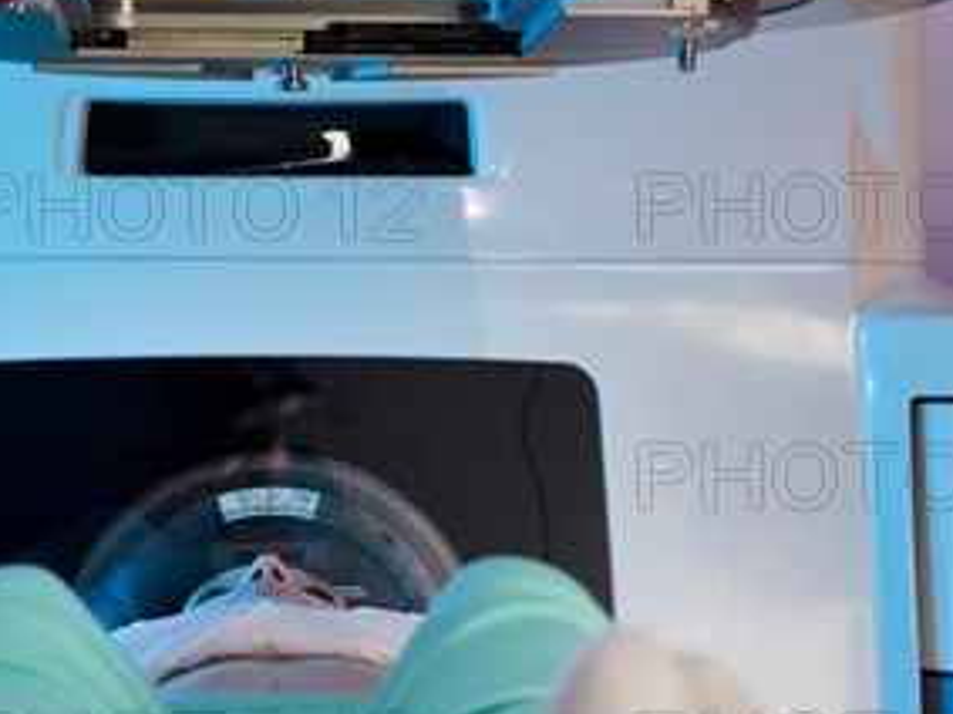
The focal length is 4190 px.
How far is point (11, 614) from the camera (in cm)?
229.3
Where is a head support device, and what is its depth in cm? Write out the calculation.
Location: (260, 523)
Endpoints: (92, 547), (439, 530)
Size in pixels = sqrt((439 - 92)**2 + (547 - 530)**2) = 347 px
Real size ~ 23.9 cm
Depth = focal length * real size / size in pixels = 4190 * 23.9 / 347 = 288.6 cm
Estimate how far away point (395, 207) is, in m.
2.850
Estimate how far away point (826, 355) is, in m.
2.838
